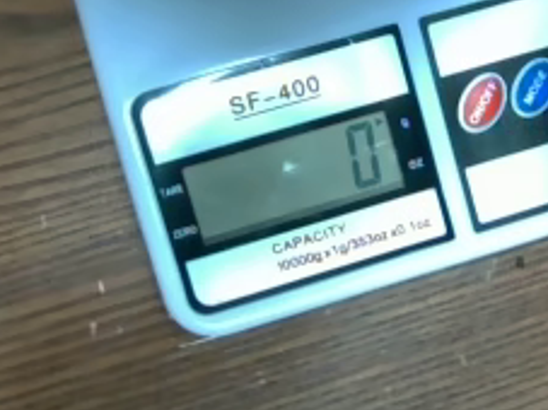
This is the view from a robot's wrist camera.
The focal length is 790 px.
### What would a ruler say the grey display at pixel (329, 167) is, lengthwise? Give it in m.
Taking its longest dimension, the grey display at pixel (329, 167) measures about 0.051 meters.

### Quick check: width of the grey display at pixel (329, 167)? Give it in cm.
Edge to edge, the grey display at pixel (329, 167) spans 2.0 centimeters.

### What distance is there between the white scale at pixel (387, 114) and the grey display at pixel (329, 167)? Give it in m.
Straight-line distance, the white scale at pixel (387, 114) to the grey display at pixel (329, 167): 0.020 meters.

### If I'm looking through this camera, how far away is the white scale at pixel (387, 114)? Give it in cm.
The white scale at pixel (387, 114) lies at roughly 19.6 centimeters from the camera.

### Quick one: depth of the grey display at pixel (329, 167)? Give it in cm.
Looking through the camera, the grey display at pixel (329, 167) is about 19.5 centimeters away.

